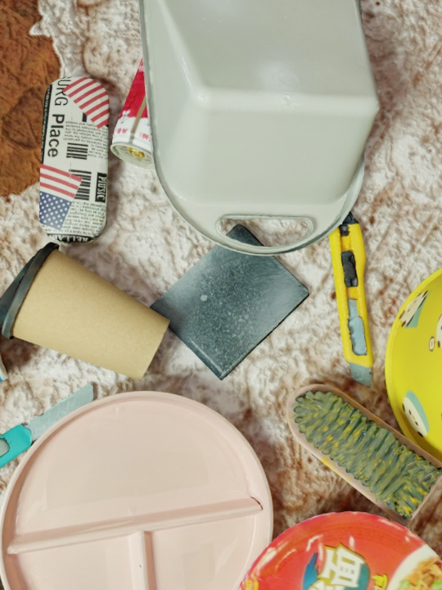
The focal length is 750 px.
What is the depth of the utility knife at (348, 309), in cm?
70.4
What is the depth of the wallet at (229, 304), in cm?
69.9
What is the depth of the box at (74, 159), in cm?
70.8
